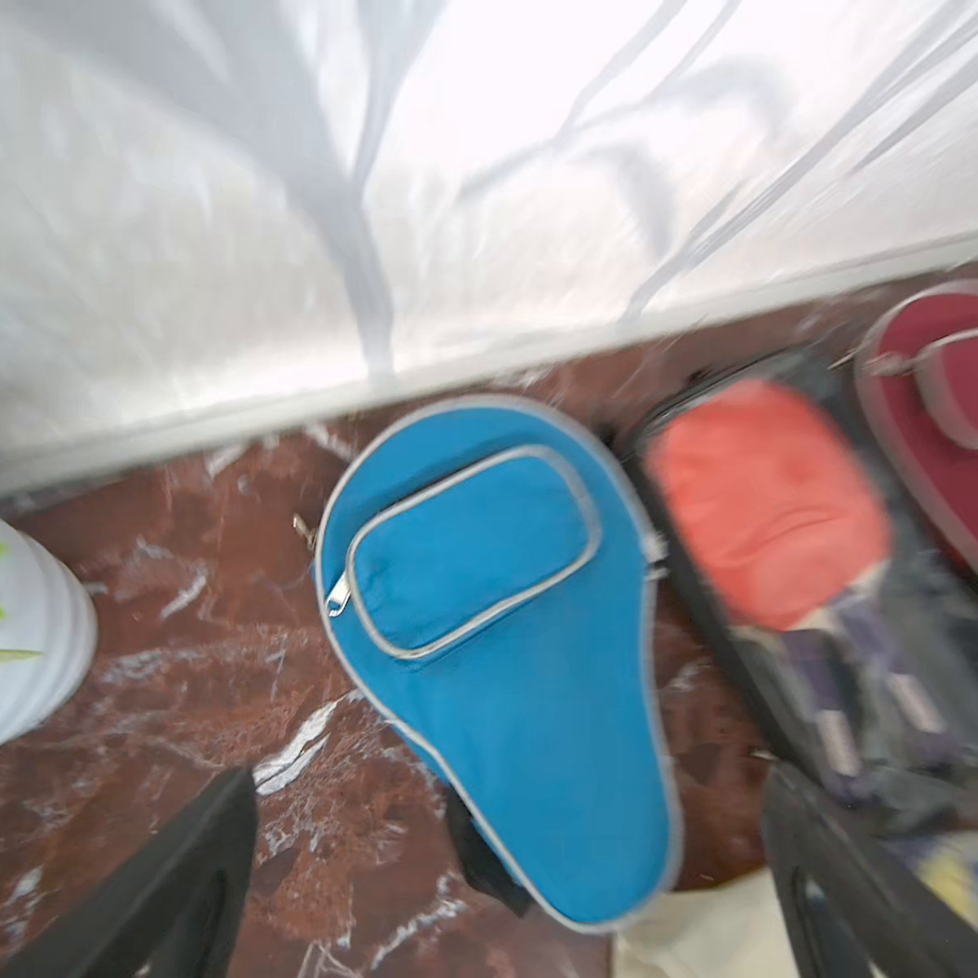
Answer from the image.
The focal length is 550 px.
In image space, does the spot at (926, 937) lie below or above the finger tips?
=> below
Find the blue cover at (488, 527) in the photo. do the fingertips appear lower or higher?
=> lower
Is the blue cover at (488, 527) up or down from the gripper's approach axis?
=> down
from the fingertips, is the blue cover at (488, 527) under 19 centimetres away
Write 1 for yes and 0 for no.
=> 0
